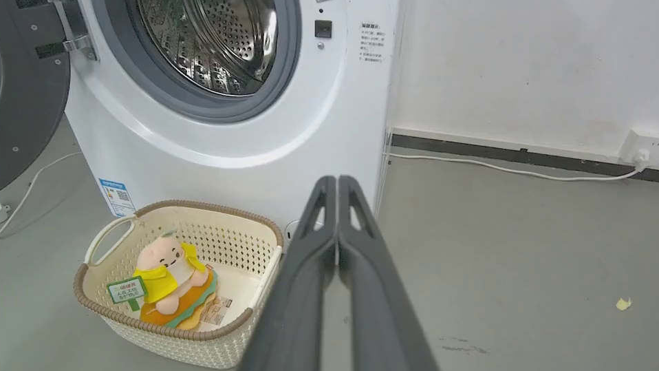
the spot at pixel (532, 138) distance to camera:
38.3 inches
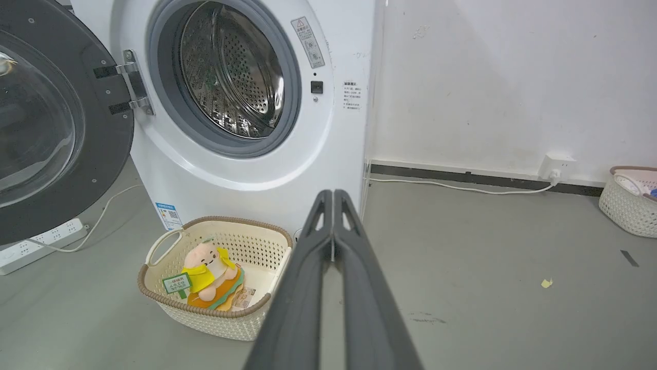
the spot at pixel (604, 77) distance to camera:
29.2 inches
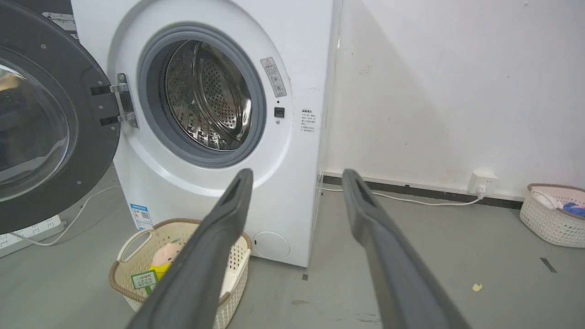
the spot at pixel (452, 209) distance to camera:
38.4 inches
